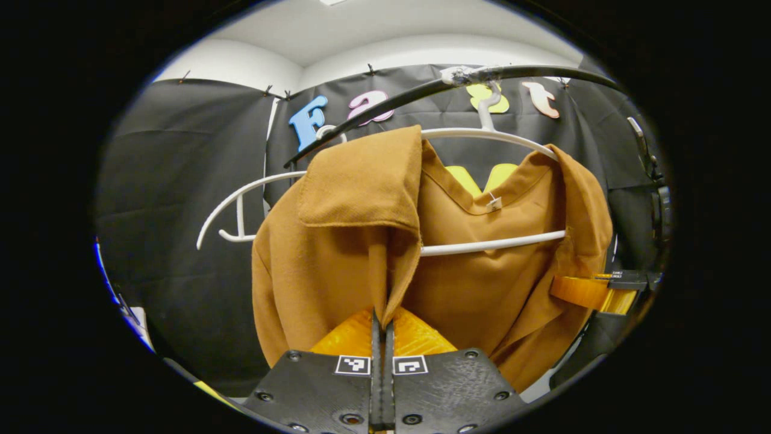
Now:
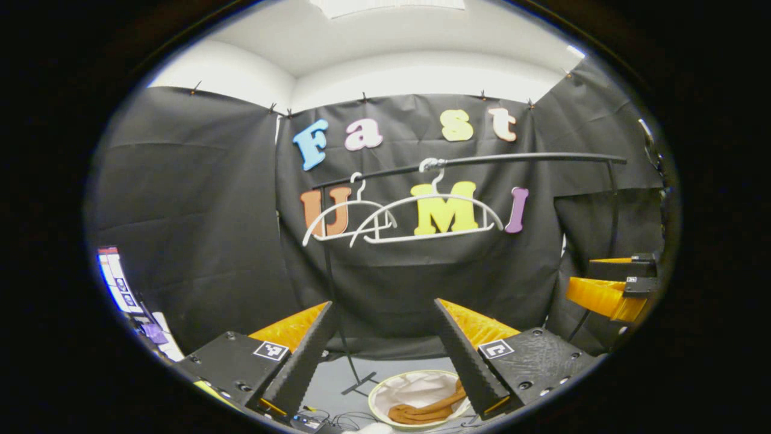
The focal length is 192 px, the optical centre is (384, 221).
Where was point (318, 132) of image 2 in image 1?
[316, 110]
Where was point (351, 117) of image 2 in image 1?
[355, 91]
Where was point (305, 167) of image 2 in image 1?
[299, 150]
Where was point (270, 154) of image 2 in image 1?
[261, 138]
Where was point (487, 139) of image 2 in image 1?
[527, 114]
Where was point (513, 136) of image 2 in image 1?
[556, 113]
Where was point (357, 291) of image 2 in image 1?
hidden
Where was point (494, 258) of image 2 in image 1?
hidden
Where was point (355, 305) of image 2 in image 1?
hidden
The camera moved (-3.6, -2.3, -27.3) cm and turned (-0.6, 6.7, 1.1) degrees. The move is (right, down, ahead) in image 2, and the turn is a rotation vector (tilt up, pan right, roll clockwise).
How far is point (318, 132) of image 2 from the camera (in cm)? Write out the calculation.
In image 1: (316, 110)
Lens distortion: too large to triangulate
Estimated depth ≈ 99.6 cm
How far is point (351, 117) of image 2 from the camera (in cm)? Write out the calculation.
In image 1: (355, 91)
Lens distortion: too large to triangulate
Estimated depth ≈ 98.1 cm
